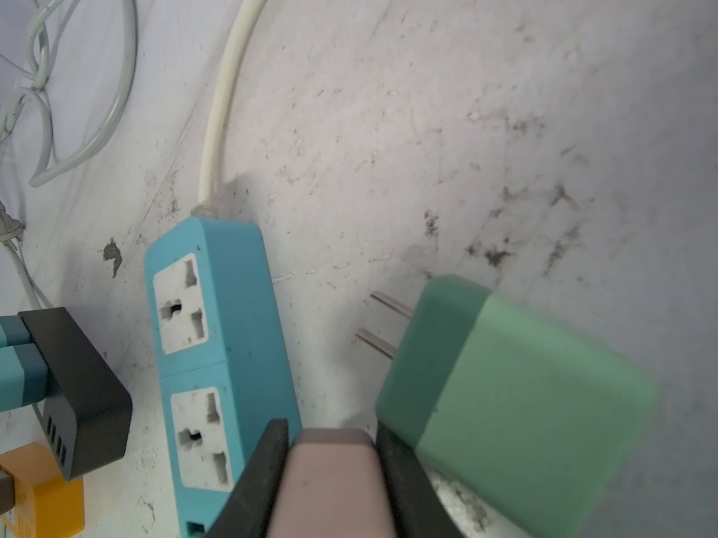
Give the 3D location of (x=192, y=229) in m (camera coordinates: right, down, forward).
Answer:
(-0.067, -0.015, 0.115)

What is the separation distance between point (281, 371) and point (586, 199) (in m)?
0.115

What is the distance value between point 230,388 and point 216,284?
1.42 inches

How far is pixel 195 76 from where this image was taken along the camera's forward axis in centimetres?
16.2

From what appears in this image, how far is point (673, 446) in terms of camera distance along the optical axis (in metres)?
0.078

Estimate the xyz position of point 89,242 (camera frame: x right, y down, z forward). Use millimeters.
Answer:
(-229, -21, 234)

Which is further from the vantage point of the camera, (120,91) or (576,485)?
(120,91)

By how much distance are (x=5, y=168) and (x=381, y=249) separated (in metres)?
0.597

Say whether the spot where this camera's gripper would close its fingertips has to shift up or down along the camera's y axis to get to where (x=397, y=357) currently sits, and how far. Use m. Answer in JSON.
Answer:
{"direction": "up", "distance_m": 0.026}

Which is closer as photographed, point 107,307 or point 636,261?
point 636,261

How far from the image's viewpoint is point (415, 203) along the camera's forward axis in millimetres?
105

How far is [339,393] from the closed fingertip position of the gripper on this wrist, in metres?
0.025

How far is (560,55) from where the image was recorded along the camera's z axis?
0.086 metres

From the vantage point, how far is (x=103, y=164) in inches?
8.68

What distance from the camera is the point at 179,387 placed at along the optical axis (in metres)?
0.120

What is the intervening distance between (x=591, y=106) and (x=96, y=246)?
31.1 cm

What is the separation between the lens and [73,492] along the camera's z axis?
0.235 meters

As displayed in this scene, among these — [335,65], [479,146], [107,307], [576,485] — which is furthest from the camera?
[107,307]

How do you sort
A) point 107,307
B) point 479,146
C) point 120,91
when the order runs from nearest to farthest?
1. point 479,146
2. point 120,91
3. point 107,307

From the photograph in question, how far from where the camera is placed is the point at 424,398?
0.079 meters

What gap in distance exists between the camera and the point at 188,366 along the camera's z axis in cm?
11.7

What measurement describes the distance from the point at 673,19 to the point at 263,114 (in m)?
0.133

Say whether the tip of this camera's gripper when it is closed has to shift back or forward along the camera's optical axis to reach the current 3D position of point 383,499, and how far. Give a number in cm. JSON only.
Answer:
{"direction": "back", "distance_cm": 2.8}

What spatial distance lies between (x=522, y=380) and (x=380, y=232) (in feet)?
0.199

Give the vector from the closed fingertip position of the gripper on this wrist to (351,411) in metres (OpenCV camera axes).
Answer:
(0.007, 0.003, 0.022)

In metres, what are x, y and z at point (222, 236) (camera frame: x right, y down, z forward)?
(-0.056, -0.012, 0.117)

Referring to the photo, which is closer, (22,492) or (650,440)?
(650,440)
